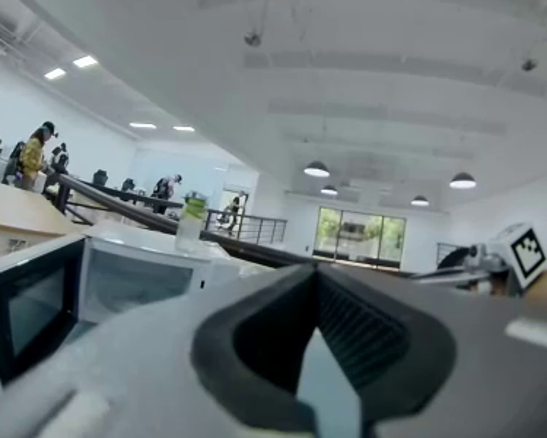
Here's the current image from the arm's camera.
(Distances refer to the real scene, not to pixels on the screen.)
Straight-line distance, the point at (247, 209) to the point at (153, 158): 3.2 m.
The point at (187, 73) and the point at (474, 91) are 4.7 m apart.
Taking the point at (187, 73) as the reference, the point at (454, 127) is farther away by 0.8 m.
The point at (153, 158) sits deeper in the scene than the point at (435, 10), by 4.7 m.
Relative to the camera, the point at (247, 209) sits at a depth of 5.6 m.
